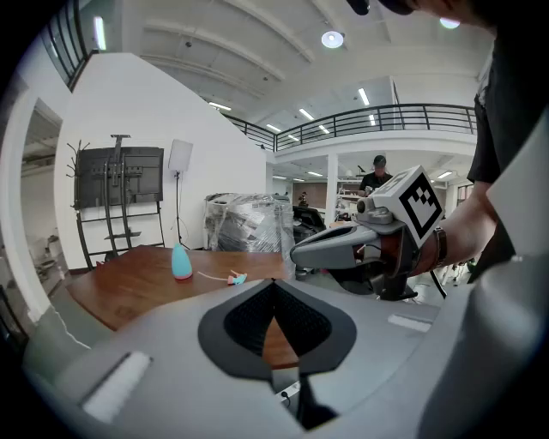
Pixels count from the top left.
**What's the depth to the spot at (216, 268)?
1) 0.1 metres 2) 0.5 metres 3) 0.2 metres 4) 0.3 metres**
2)

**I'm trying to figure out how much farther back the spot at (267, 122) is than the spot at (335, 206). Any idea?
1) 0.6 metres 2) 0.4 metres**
1)

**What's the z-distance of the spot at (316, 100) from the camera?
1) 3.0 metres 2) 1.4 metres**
1)

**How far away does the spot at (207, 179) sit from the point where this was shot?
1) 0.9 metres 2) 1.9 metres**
2)

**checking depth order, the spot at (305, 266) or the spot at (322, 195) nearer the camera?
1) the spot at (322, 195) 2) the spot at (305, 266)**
2)

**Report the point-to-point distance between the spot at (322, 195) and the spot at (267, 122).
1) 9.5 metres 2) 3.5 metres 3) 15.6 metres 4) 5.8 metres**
2)

